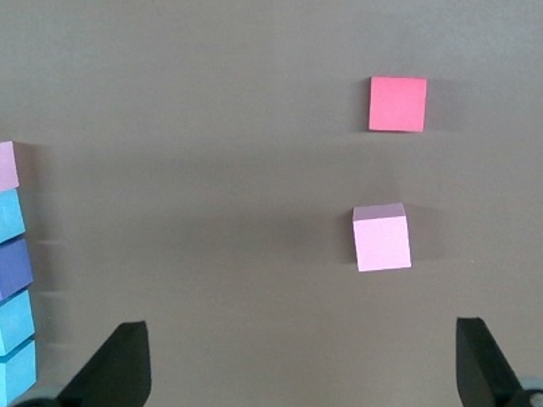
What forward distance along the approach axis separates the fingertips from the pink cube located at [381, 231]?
Approx. 41.5 cm
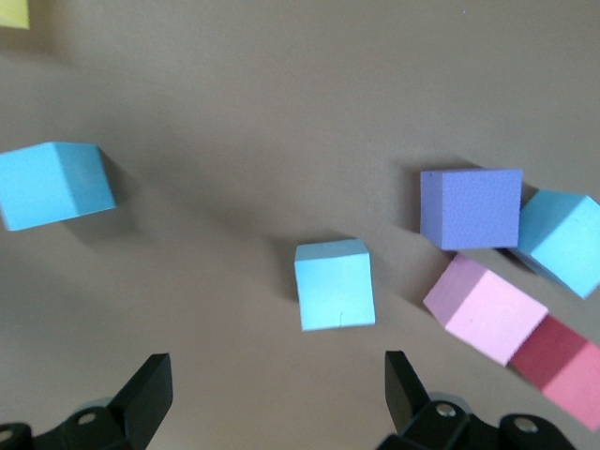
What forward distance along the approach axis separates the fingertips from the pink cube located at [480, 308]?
Approx. 12.8 cm
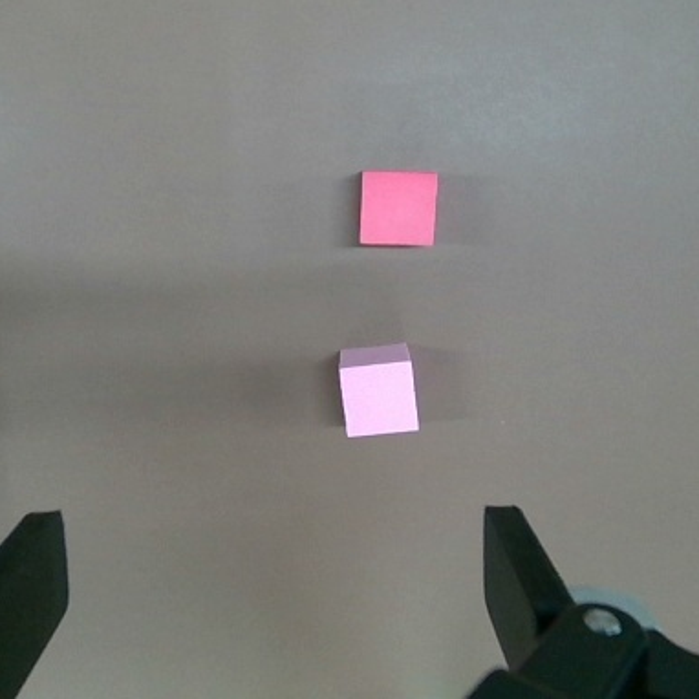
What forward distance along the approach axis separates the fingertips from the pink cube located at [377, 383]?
Approx. 41.5 cm
